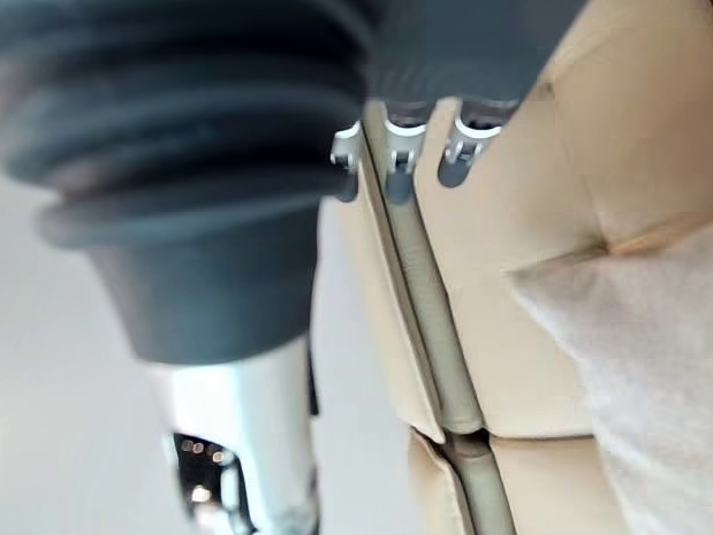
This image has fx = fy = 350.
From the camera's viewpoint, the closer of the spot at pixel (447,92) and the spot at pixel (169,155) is the spot at pixel (169,155).
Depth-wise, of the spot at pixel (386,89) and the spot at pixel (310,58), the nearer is the spot at pixel (310,58).
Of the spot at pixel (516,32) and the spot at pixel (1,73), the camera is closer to the spot at pixel (1,73).
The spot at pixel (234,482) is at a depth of 7.7 centimeters.
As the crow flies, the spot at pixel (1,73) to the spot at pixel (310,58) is 4.0 centimeters.
